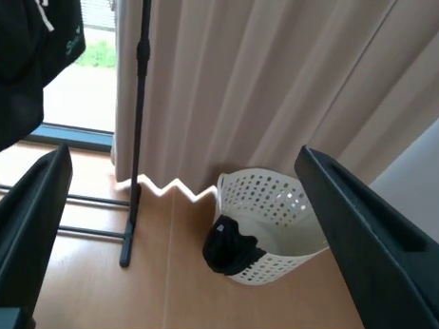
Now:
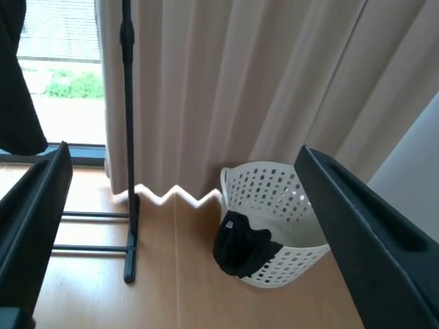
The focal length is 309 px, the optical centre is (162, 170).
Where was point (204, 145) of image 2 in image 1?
[207, 147]
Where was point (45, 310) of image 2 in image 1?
[47, 285]
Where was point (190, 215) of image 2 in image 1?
[187, 208]
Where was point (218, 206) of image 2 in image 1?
[213, 203]
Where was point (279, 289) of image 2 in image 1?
[261, 287]
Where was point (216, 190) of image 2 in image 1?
[213, 187]
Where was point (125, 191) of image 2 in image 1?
[129, 180]
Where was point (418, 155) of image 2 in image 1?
[408, 180]
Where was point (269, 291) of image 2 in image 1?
[251, 287]
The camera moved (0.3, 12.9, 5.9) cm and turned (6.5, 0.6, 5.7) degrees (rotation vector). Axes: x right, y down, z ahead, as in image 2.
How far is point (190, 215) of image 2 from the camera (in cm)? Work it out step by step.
In image 1: (187, 208)
Lens distortion: small
Without the rotation = (187, 208) rotated by (-6.5, -0.6, -5.7) degrees = (190, 242)
Shift in y = 242 - 215 = 27 px
Pixels from centre = 242 - 170 = 72 px
Depth = (focal length × move down - pixels from centre × move ahead) / shift = (309 × 12.9 - 72 × 5.9) / 27 = (3986.1 - 424.8) / 27 = 3561.3 / 27 = 131.9 cm
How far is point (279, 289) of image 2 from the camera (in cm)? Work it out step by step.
In image 1: (261, 287)
Lens distortion: small
Without the rotation = (261, 287) rotated by (-6.5, -0.6, -5.7) degrees = (276, 317)
Shift in y = 317 - 289 = 28 px
Pixels from centre = 317 - 170 = 147 px
Depth = (focal length × move down - pixels from centre × move ahead) / shift = (309 × 12.9 - 147 × 5.9) / 28 = (3986.1 - 867.3) / 28 = 3118.8 / 28 = 111.4 cm
